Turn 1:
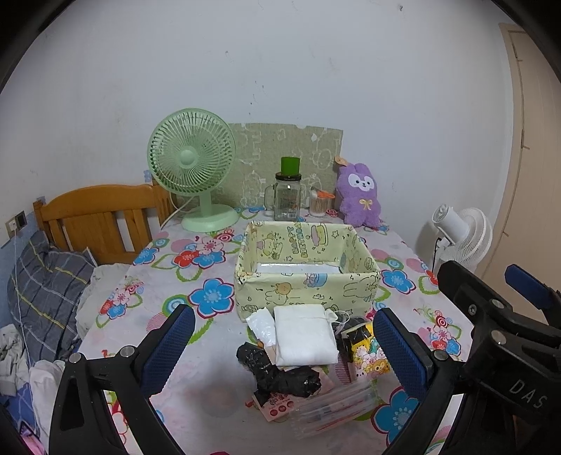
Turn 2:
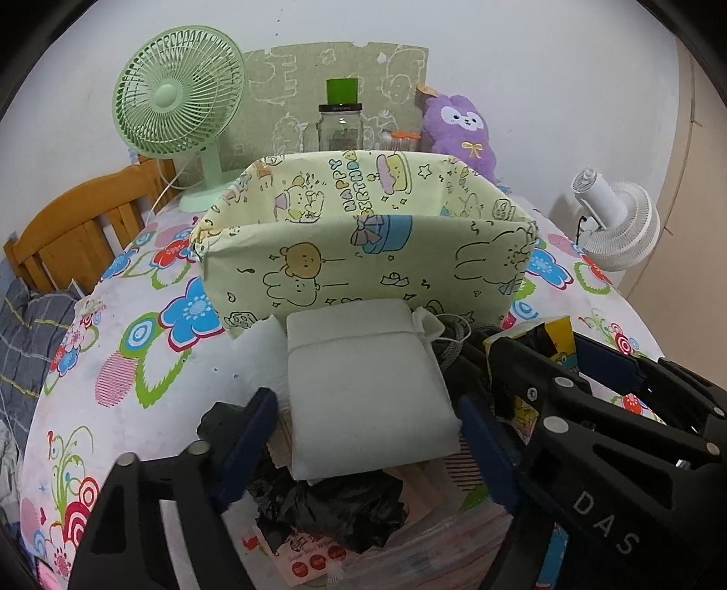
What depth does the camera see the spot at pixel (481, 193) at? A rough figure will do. Maybe 19 cm.
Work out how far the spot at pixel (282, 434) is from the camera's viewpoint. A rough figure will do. 10 cm from the camera.
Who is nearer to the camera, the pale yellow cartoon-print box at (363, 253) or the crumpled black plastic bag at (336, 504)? The crumpled black plastic bag is nearer.
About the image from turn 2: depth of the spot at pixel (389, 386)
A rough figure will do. Looks like 11 cm.
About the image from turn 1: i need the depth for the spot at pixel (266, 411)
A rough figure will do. Depth: 19 cm.
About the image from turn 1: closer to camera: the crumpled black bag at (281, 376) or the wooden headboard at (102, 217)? The crumpled black bag is closer to the camera.
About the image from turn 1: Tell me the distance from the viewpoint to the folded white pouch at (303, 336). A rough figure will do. I'd say 23 cm.
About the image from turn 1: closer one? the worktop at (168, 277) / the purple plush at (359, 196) I'd say the worktop.
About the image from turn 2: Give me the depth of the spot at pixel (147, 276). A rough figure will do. I'd estimate 26 cm.
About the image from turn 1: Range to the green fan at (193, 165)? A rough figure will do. It's roughly 43 cm from the lens.
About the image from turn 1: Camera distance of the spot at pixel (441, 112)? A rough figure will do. The depth is 57 cm.
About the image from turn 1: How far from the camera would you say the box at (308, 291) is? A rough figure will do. Approximately 27 cm.
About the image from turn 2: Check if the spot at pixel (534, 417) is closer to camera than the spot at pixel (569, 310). yes
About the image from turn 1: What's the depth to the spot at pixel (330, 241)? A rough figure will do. Somewhere near 40 cm.
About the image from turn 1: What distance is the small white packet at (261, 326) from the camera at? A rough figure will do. About 26 cm from the camera.
